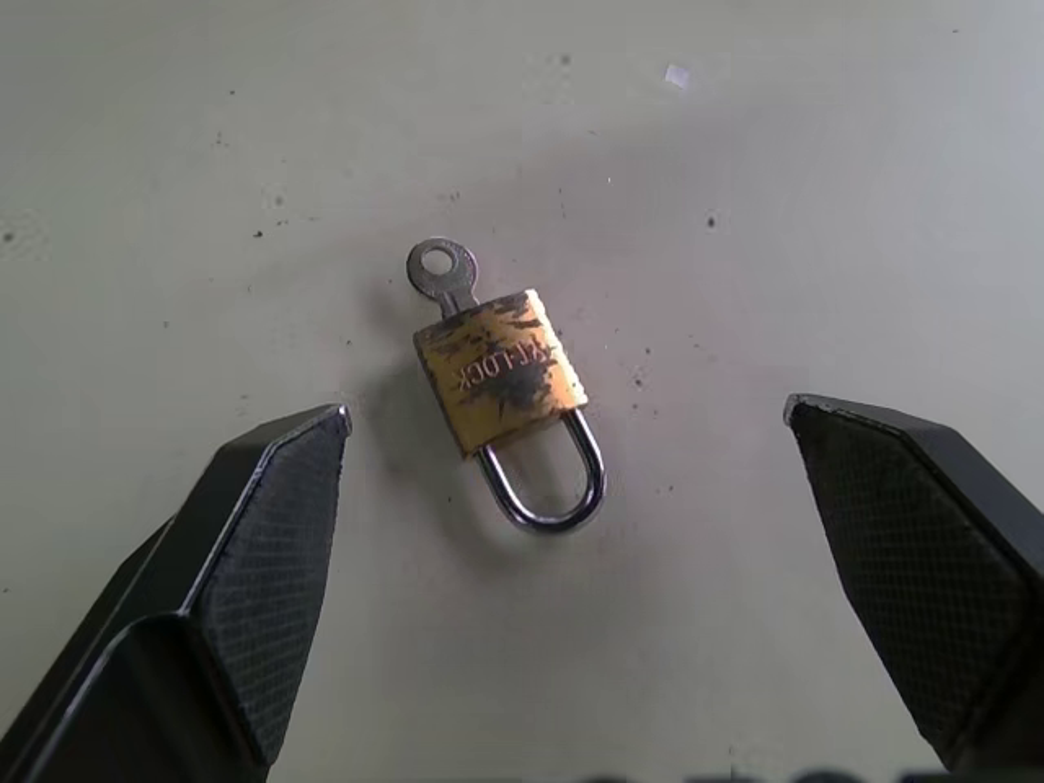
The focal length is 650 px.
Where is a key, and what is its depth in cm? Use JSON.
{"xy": [442, 271], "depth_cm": 12.7}
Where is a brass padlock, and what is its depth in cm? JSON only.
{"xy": [498, 372], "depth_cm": 11.0}
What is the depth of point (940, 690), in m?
0.068
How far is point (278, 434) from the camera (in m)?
0.079
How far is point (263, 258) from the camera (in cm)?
12.9
